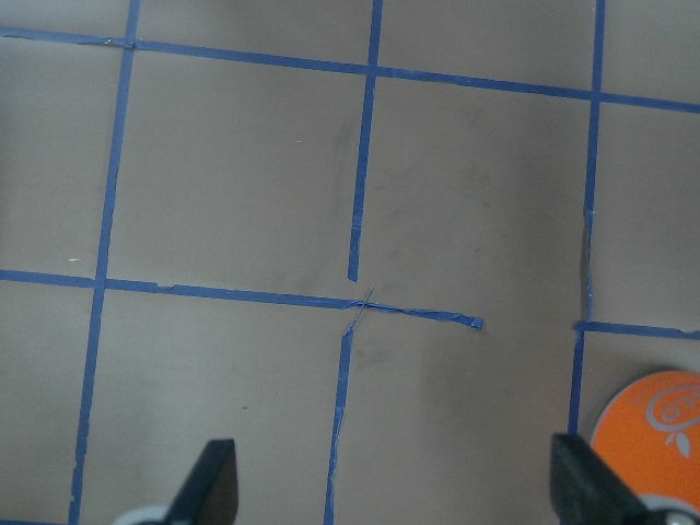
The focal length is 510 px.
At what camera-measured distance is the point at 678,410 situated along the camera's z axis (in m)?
0.441

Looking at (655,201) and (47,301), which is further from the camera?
(655,201)

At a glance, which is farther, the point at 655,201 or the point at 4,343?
the point at 655,201

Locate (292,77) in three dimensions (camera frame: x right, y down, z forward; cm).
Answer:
(-5.9, -18.8, 51.1)

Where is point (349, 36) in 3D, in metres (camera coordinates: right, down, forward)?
(-0.002, -0.231, 0.515)

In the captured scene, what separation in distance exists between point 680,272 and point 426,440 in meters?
0.317

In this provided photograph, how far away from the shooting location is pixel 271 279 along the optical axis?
19.82 inches

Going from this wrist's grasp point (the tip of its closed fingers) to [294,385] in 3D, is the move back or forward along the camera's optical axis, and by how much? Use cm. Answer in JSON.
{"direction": "forward", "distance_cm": 34.1}

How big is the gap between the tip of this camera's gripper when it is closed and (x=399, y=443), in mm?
367

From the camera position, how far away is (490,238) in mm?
517

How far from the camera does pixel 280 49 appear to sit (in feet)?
1.676

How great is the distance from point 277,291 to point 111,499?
256 millimetres

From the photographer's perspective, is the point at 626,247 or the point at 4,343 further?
the point at 626,247

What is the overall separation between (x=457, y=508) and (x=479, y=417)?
9.3 cm

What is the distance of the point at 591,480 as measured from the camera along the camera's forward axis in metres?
0.120

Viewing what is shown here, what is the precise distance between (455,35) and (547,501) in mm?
484

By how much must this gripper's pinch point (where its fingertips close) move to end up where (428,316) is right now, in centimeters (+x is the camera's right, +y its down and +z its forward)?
(6.5, -0.5, 35.0)

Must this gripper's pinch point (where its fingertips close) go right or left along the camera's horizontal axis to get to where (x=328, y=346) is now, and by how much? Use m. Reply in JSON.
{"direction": "left", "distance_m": 0.035}

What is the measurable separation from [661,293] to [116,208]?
0.558 m

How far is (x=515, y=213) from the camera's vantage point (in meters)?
0.519

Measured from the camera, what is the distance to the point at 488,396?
0.511 m

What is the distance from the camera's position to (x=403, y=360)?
508mm

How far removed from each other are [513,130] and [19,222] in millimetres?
500

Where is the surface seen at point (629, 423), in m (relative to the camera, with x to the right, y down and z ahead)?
(0.255, 0.146, 0.464)

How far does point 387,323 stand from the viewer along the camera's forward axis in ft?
1.668
